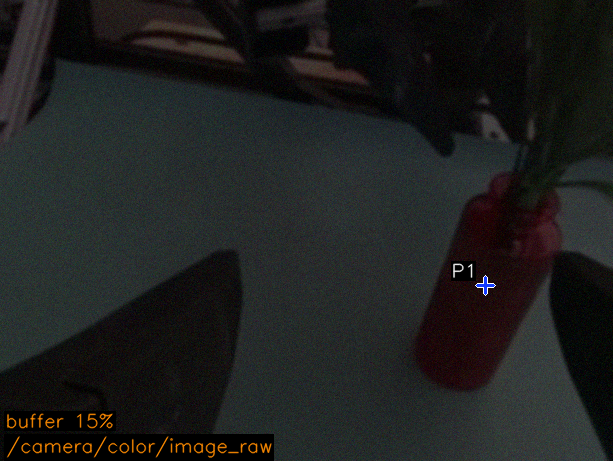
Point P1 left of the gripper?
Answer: Nope.
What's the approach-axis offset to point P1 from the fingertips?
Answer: 6.2 inches.
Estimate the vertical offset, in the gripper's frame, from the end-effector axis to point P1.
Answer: 3.8 inches down.
